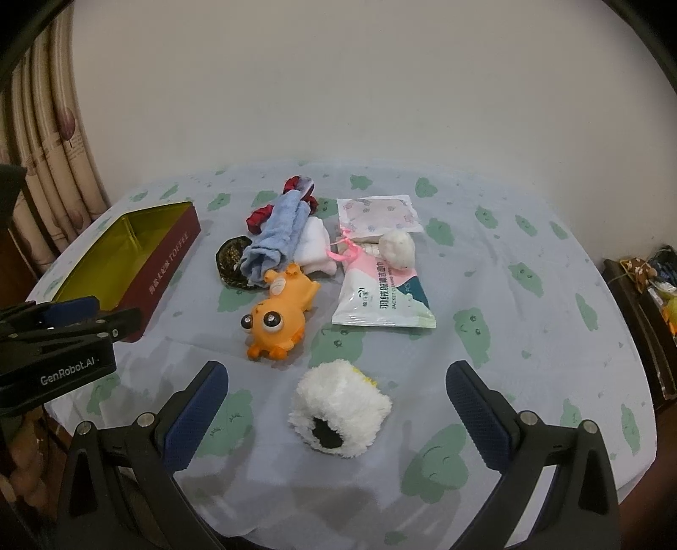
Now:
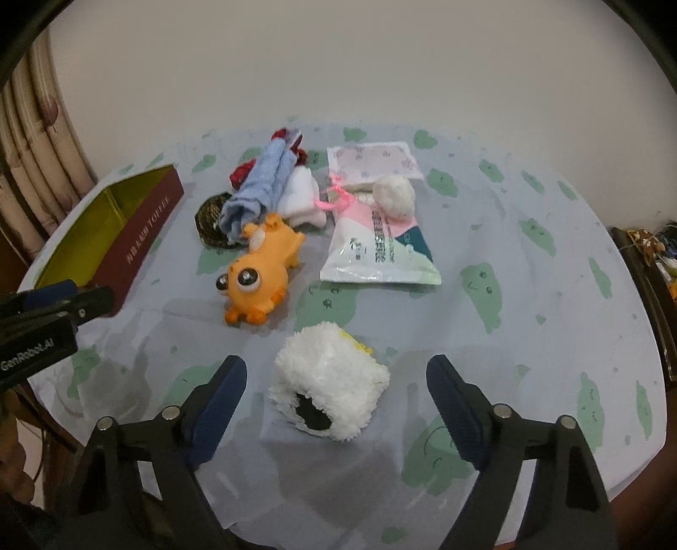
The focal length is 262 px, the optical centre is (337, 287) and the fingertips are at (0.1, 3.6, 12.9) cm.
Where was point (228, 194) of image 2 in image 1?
[247, 239]
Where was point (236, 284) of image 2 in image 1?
[261, 325]
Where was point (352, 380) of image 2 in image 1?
[361, 406]
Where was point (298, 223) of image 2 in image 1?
[312, 270]
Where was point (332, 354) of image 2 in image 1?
[345, 385]
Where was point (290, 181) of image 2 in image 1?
[304, 231]
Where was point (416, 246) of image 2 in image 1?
[415, 295]
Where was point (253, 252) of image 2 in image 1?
[274, 297]
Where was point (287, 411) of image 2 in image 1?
[304, 433]
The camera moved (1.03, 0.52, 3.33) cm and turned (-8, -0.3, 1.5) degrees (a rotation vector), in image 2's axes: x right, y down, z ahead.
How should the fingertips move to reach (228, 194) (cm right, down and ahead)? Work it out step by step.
Match in image 1: (247, 239)
Lens distortion: too large to triangulate
Estimated depth ≈ 26.6 cm
Right of the camera ≈ -12.4 cm
Down from the camera ≈ -10.6 cm
Offset = (right, down, depth) - fingertips = (-12.4, -10.6, 26.6) - (0.1, 3.6, 12.9) = (-12.5, -14.2, 13.7) cm
If I closed now, would that point be between the fingertips? no
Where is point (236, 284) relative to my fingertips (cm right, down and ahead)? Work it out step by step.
Match in image 1: (261, 325)
Lens distortion: too large to triangulate
Estimated depth ≈ 16.9 cm
Right of the camera ≈ -6.9 cm
Down from the camera ≈ -0.2 cm
Offset = (right, down, depth) - fingertips = (-6.9, -0.2, 16.9) - (0.1, 3.6, 12.9) = (-7.0, -3.8, 4.0) cm
If I closed now, would that point be between the fingertips? no
